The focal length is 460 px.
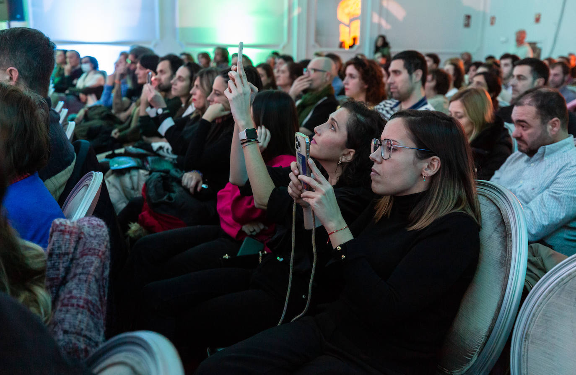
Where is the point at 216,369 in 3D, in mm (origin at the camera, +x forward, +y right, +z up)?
(1188, -183, -467)

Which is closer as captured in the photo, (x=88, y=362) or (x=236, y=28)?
(x=88, y=362)

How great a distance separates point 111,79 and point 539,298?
220 inches

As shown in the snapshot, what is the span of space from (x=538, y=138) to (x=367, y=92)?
184cm

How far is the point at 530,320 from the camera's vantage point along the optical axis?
1134 millimetres

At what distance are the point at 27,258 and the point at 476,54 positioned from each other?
12.9 m

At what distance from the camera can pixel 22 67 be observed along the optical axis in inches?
73.7

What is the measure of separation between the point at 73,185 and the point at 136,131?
230cm

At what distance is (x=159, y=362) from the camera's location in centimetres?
68

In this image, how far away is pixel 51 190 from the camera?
1.69 meters

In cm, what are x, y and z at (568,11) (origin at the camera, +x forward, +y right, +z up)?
(880, 532, 335)

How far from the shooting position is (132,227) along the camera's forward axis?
8.45 feet

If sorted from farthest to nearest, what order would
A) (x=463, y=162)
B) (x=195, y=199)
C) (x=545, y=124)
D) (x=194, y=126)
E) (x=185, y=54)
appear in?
(x=185, y=54), (x=194, y=126), (x=195, y=199), (x=545, y=124), (x=463, y=162)

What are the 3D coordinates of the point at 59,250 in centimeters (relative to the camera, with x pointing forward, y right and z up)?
(84, -42, -11)

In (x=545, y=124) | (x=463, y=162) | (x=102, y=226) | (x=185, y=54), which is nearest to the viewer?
(x=102, y=226)

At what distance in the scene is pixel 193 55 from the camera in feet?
32.2

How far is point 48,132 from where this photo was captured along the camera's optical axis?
136cm

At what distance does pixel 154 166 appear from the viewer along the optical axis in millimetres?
3047

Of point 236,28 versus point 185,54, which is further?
point 236,28

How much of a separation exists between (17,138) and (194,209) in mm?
1334

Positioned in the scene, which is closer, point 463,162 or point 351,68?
point 463,162

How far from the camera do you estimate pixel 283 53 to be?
10430 mm

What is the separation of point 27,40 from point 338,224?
1502 millimetres
